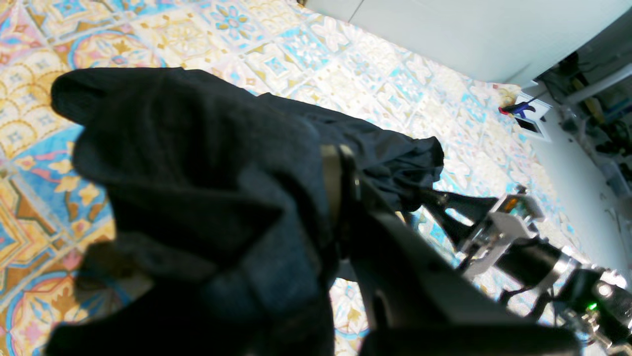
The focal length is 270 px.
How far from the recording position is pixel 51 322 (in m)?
0.18

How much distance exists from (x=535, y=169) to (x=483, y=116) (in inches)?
7.97

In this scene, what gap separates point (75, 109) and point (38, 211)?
100mm

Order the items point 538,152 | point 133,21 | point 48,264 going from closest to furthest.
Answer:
point 48,264, point 133,21, point 538,152

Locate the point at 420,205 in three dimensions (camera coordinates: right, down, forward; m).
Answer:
(0.137, 0.035, 0.369)

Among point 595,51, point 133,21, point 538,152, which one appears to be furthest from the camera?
point 595,51

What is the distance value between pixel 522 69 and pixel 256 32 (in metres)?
0.78

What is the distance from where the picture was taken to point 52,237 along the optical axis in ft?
0.67

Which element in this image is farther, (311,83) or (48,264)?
(311,83)

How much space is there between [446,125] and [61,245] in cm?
63.7

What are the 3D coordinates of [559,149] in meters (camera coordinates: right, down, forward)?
(0.795, -0.103, 0.885)

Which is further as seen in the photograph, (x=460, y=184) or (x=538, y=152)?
(x=538, y=152)

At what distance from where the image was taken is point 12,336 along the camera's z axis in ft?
0.57

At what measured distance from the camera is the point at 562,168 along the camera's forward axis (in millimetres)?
828

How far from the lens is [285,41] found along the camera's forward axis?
44.2cm

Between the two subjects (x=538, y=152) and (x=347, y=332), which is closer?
(x=347, y=332)

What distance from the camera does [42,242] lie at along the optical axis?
0.20m

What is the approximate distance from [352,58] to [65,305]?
0.53 meters

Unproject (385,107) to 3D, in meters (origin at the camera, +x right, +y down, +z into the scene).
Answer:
(0.123, -0.137, 0.504)

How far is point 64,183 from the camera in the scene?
0.22 metres

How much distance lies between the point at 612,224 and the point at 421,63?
79.6cm

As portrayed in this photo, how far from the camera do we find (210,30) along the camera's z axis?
1.228ft

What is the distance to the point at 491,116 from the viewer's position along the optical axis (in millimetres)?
734
